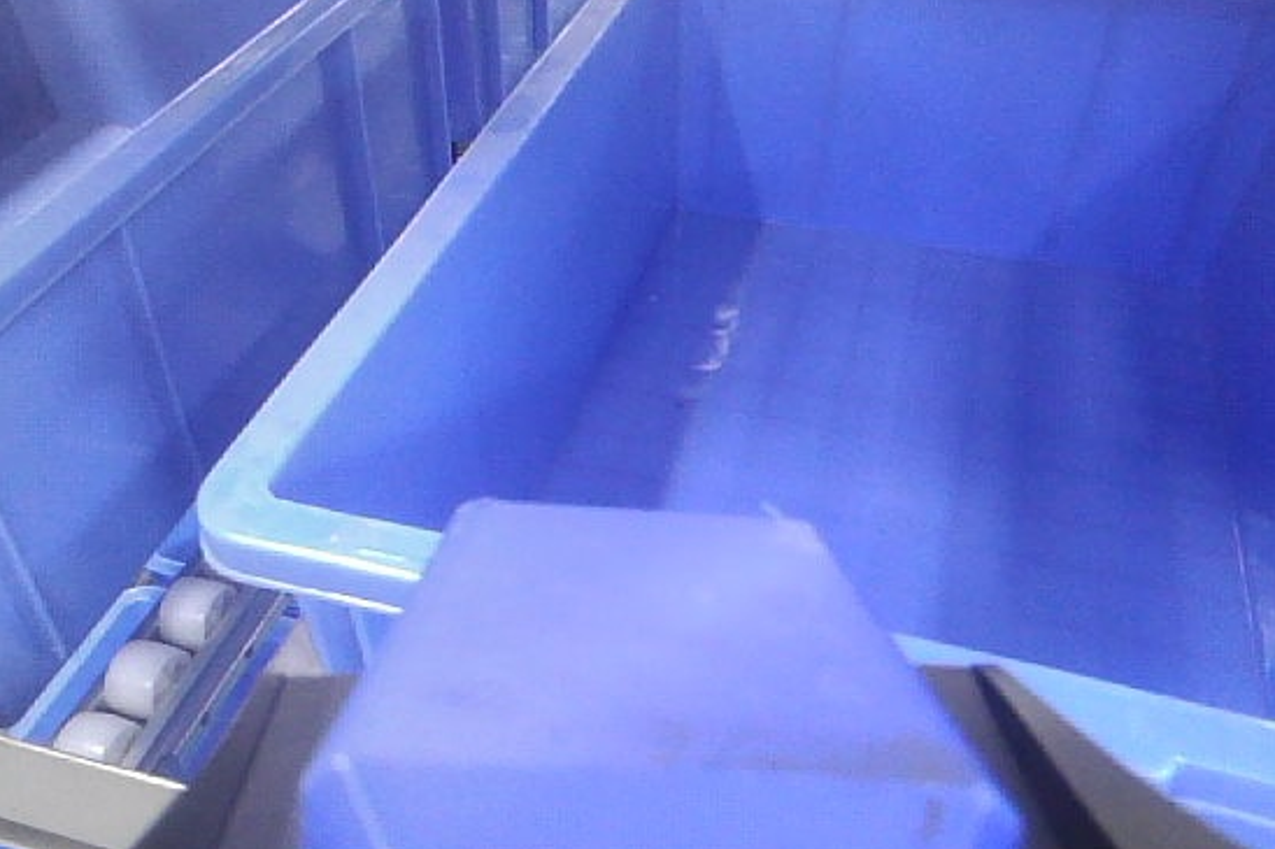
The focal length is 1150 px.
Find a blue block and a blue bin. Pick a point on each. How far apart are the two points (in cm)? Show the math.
Blue block: at (636, 780), depth ≈ 6.8 cm
Blue bin: at (950, 257), depth ≈ 67.5 cm
Difference in the image plane ≈ 22.4 cm
Depth difference = 67.5 - 6.8 = 60.7 cm
Total distance = √(difference in the image plane² + depth difference²) = √(22.4² + 60.7²) = 64.7 cm
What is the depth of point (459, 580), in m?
0.10
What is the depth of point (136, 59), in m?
0.77
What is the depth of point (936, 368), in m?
0.60
